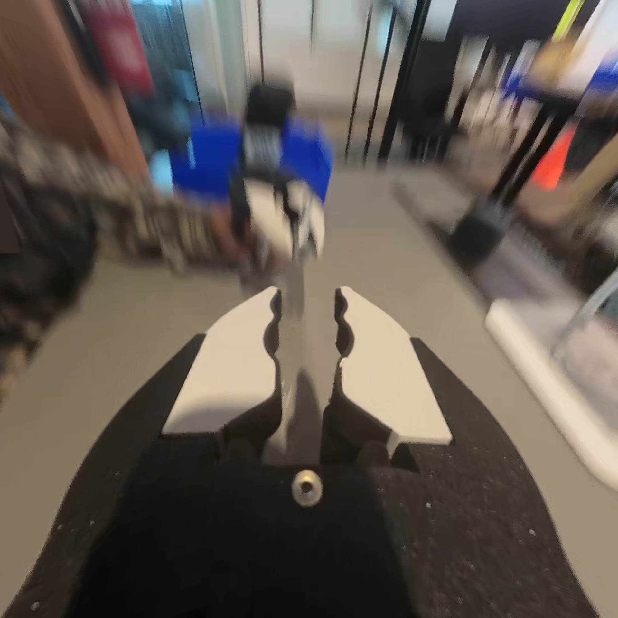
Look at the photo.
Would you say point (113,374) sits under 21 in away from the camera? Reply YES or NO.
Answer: YES.
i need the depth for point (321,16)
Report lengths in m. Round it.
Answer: It's 3.61 m away.
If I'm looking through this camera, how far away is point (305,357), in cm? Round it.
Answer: Around 31 cm.
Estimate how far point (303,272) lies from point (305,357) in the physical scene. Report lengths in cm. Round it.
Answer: My estimate is 15 cm.
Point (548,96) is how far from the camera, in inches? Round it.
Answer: 60 in.
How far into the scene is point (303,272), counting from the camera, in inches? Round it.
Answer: Maybe 16 in.
